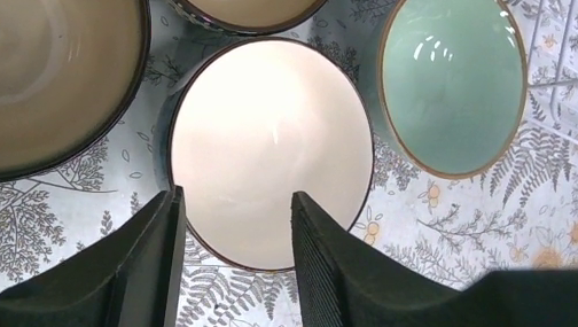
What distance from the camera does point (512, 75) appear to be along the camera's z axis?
1.039 ft

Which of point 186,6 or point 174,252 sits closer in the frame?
point 174,252

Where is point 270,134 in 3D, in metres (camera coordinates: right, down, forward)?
(-0.011, -0.016, 0.273)

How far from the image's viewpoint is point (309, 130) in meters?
0.278

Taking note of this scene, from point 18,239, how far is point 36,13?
0.372 ft

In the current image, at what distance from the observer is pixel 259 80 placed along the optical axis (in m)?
0.252

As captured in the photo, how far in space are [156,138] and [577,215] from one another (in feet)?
1.282

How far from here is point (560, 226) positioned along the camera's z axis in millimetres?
457

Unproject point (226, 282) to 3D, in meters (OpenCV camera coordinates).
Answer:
(-0.038, 0.071, 0.298)

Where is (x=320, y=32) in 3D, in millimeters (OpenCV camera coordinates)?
(20, -85, 318)

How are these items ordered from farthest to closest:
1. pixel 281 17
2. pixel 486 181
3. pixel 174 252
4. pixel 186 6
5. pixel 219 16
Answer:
pixel 486 181 > pixel 219 16 > pixel 281 17 > pixel 186 6 > pixel 174 252

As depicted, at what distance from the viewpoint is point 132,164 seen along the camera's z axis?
0.263 m

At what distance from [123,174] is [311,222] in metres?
0.175

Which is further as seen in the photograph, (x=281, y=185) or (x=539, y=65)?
(x=539, y=65)

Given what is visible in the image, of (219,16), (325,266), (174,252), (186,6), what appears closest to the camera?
(325,266)

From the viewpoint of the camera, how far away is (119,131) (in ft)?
0.849

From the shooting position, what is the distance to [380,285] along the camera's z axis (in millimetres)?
78

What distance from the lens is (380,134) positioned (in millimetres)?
303

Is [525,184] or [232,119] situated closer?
[232,119]

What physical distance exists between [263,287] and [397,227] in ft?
0.363

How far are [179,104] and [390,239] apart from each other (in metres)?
0.206

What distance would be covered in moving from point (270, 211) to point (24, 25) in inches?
6.19

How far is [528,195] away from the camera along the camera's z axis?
43.2 cm
